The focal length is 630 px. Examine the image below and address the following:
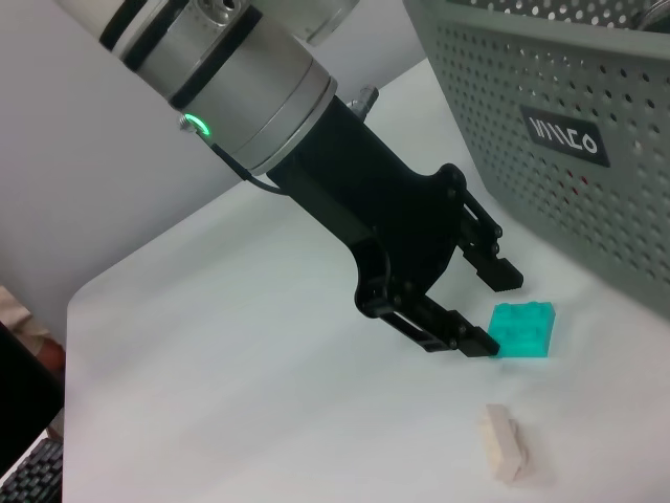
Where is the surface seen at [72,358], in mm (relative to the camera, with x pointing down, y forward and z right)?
(94, 574, -241)

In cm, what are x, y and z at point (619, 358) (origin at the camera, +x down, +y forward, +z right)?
(5.0, 30.8, 13.4)

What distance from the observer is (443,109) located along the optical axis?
59.7 centimetres

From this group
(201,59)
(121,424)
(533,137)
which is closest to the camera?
(201,59)

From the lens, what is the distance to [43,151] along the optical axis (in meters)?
0.632

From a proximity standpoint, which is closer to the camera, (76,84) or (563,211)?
(563,211)

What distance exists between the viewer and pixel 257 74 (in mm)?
252

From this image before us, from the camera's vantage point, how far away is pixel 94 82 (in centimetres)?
62.4

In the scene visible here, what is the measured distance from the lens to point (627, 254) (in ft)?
0.972

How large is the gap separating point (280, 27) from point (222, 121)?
0.148ft

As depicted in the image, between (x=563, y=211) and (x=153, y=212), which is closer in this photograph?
(x=563, y=211)

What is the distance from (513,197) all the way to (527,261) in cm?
4.0

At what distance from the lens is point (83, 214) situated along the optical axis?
0.672 meters

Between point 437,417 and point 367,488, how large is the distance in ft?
0.166

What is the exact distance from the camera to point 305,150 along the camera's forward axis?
268mm

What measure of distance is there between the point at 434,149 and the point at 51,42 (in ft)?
1.213

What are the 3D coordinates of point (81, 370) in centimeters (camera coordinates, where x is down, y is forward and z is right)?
(10.0, 55.0, -22.4)

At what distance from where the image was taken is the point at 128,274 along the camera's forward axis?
0.655 m

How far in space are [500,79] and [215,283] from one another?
331 millimetres

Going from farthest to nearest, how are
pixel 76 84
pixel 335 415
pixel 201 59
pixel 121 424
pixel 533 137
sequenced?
pixel 76 84
pixel 121 424
pixel 335 415
pixel 533 137
pixel 201 59

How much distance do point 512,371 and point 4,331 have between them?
557 millimetres

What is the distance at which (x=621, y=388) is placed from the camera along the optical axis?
11.66 inches

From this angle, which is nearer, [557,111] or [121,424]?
[557,111]
